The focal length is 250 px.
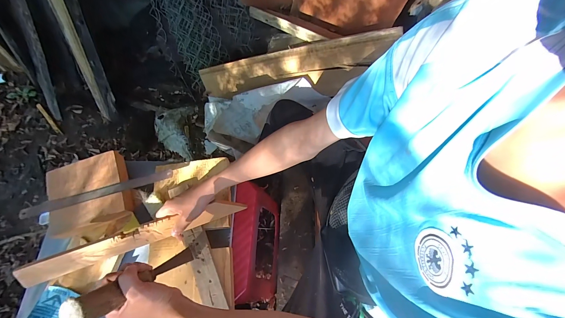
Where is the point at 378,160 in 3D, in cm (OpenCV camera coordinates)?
(12.2, 0.1, 31.9)

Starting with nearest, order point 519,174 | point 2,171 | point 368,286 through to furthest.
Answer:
point 519,174
point 368,286
point 2,171

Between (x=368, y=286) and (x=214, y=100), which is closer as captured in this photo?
(x=368, y=286)

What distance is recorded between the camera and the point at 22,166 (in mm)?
1105

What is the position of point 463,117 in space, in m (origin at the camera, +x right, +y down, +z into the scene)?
(0.146, -0.033, 0.201)

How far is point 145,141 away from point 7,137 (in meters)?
0.68

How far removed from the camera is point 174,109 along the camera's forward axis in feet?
3.83

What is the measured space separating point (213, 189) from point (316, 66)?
2.118ft

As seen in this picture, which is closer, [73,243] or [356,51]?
[73,243]

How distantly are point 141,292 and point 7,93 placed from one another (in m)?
1.60

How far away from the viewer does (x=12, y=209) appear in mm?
1039

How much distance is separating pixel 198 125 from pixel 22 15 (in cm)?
87.6

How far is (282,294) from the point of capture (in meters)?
0.76

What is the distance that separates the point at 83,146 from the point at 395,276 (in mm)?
1365

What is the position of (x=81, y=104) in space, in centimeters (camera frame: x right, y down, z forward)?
(-101.3, -27.3, 126.2)

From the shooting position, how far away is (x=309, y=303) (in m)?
0.45

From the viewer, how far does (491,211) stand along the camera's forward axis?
17.9 centimetres

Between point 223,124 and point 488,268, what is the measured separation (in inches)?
35.24

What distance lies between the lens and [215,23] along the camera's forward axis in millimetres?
1127

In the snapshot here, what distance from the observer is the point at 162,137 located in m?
1.14

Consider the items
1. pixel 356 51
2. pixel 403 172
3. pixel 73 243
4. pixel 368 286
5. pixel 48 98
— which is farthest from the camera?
pixel 48 98

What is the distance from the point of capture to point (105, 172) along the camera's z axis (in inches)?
21.20

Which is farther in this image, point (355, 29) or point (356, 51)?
point (355, 29)
